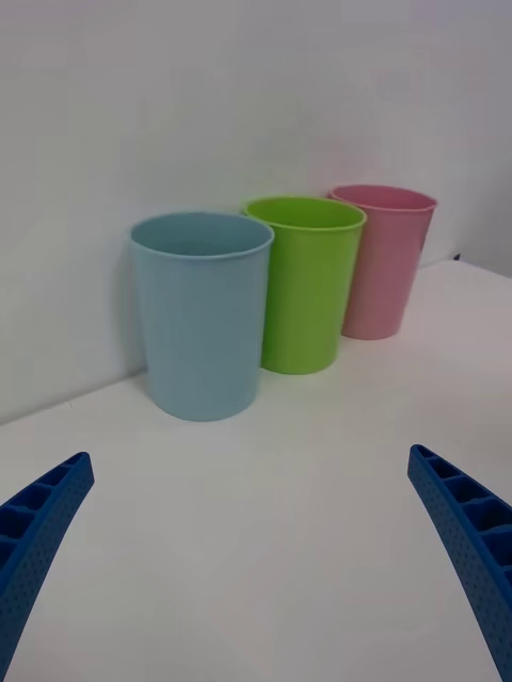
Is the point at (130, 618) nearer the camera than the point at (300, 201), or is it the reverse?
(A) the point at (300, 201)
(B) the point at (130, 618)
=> B
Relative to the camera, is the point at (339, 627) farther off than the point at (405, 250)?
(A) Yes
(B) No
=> B
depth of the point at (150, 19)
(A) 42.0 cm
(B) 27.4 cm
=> A
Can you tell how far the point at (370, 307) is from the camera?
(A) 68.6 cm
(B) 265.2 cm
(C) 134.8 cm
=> A
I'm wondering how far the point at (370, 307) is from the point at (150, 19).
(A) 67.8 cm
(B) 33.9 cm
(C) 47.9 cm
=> C
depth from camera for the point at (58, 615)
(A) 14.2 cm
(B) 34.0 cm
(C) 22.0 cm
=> B
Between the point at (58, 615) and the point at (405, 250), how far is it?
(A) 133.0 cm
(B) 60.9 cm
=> B
